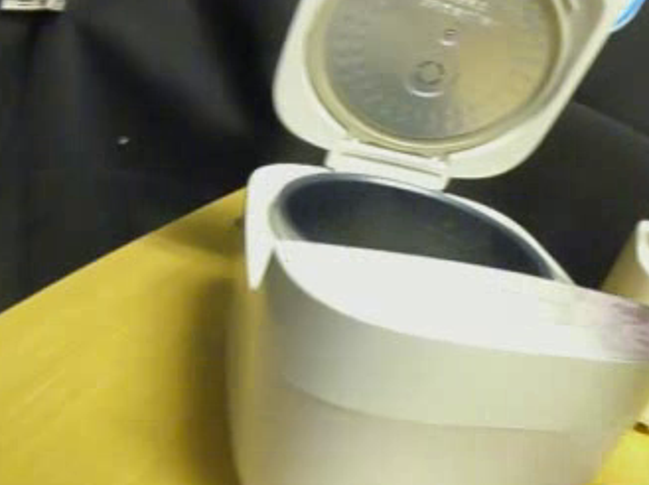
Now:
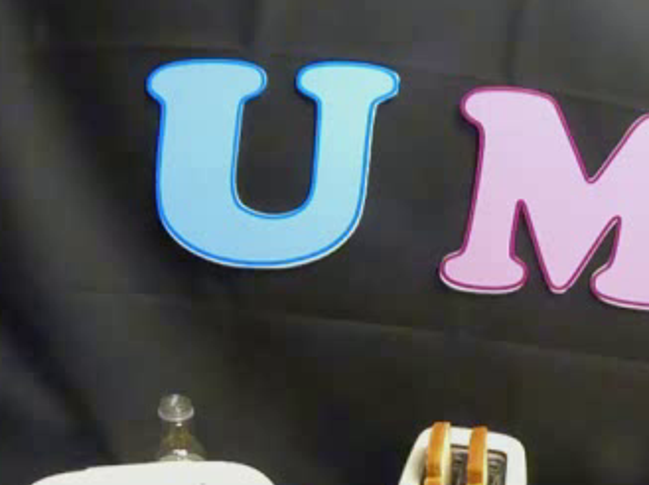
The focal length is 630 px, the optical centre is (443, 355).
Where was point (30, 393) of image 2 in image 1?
[212, 99]
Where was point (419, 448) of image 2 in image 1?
[646, 229]
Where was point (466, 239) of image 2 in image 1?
out of view
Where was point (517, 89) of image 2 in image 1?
out of view
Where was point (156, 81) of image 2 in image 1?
out of view
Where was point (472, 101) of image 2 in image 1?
out of view
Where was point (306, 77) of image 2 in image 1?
out of view
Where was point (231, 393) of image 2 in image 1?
hidden
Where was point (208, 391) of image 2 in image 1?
hidden
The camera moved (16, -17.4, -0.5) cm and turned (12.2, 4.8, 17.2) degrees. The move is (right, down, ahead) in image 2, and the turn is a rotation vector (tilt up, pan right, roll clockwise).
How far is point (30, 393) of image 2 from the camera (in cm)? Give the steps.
Match in image 1: (212, 99)
Lens distortion: too large to triangulate
Estimated depth ≈ 81.4 cm
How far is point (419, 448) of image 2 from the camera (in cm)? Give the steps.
Match in image 1: (646, 229)
Lens distortion: too large to triangulate
Estimated depth ≈ 70.1 cm
